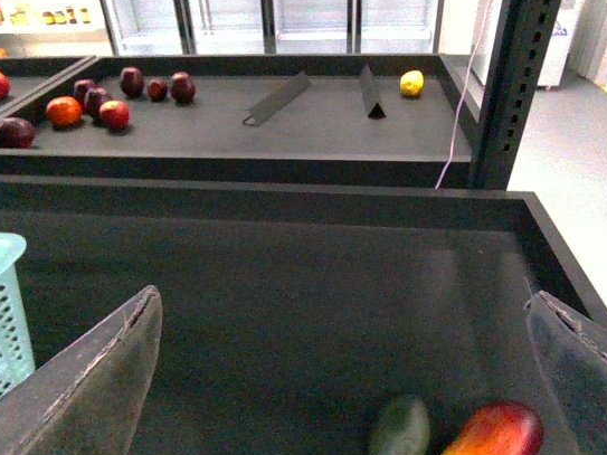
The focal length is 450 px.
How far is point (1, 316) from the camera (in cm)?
44.9
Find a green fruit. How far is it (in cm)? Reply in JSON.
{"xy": [399, 436], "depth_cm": 43.4}
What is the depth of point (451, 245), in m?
0.756
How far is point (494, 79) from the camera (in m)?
0.703
